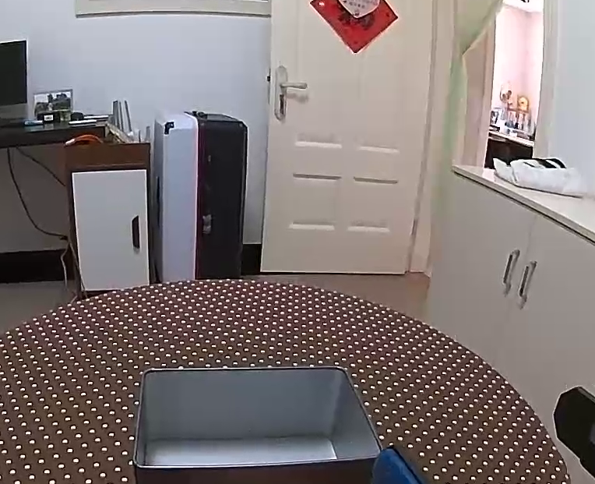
**Question:** Work out whether the surface at (420, 355) or the surface at (443, 5) is the more distant one.
**Answer:** The surface at (443, 5)

**Question:** How far off is the surface at (21, 302) from whoever took this picture?
**Answer:** 1.85 m

**Question:** depth of the surface at (206, 139)
**Answer:** 1.72 m

**Question:** the camera and the surface at (247, 100) less than 1 m apart? True or false?
**Answer:** False

**Question:** how far between the surface at (21, 302) and the surface at (276, 228)
**Answer:** 1.25 m

